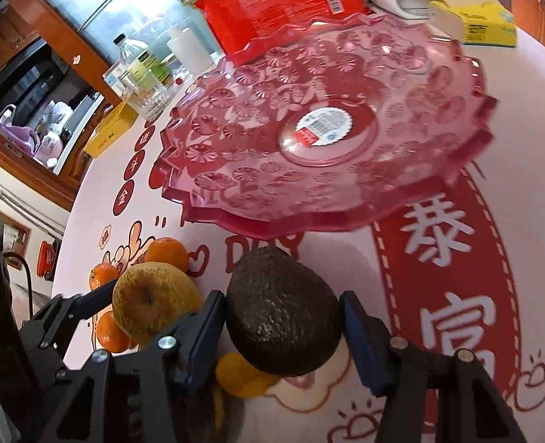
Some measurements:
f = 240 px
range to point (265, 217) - 11.3 cm
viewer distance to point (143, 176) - 32.5 cm
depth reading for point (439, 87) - 13.6 cm
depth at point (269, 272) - 10.9 cm
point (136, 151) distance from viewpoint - 38.7 cm
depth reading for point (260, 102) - 25.0 cm
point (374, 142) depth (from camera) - 18.5 cm
